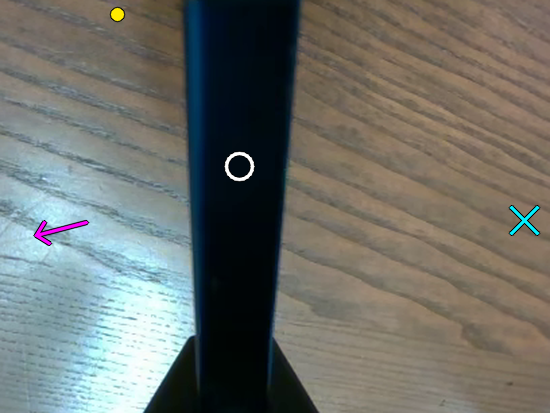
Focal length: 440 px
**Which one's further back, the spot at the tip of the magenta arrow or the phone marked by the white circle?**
the spot at the tip of the magenta arrow

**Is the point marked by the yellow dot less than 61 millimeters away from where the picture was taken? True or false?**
false

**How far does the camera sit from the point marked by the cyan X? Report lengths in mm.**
204 millimeters

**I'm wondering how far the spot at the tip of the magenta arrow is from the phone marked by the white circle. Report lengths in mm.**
131 millimeters

